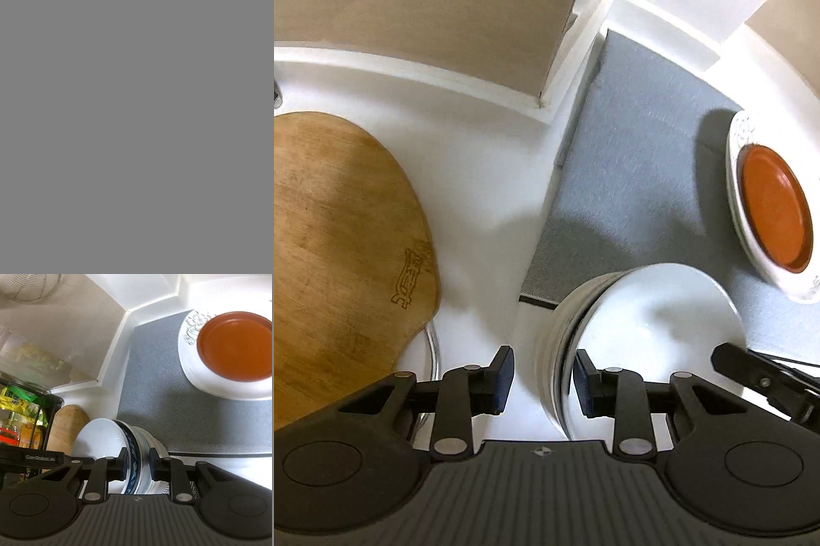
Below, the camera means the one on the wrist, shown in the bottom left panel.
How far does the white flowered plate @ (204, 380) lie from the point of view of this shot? Roughly 19.9 cm
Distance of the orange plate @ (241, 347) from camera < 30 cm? Yes
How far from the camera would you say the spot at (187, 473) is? Roughly 8.3 cm
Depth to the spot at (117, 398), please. Roughly 34.6 cm
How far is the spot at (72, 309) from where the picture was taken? Roughly 25.8 cm
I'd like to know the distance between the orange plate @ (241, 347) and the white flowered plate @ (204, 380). Roughly 9.4 cm
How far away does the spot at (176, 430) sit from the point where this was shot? Roughly 23.0 cm
